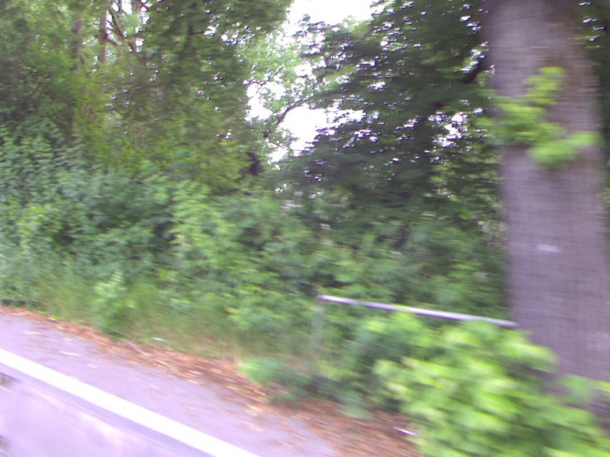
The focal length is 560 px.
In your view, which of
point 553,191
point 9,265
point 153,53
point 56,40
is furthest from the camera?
point 56,40

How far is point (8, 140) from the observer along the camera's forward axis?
7.95m

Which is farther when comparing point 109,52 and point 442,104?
point 109,52

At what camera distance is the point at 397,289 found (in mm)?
4823

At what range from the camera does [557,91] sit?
3328mm

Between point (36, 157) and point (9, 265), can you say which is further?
point (36, 157)

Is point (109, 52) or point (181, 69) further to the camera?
point (109, 52)

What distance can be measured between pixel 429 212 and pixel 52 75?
279 inches

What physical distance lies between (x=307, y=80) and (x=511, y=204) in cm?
280

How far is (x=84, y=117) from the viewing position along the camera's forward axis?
974cm

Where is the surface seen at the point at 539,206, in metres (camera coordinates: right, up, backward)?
(1.35, 0.12, -3.24)

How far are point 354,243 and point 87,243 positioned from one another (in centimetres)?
316

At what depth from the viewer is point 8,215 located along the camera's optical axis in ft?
23.9

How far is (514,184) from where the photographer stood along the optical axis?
3.39 m

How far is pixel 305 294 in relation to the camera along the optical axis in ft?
17.9

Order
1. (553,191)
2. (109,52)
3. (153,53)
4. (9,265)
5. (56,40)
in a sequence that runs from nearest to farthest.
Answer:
(553,191) → (9,265) → (153,53) → (56,40) → (109,52)

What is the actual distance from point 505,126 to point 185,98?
512cm

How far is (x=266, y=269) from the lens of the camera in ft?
17.9

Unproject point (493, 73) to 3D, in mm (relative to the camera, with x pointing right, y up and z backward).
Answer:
(1199, 954, -3569)

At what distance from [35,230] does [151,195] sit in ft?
4.32

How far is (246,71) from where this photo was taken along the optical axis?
7672mm

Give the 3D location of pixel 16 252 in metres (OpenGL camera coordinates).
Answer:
(-3.44, -0.28, -6.65)

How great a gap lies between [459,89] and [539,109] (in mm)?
1877
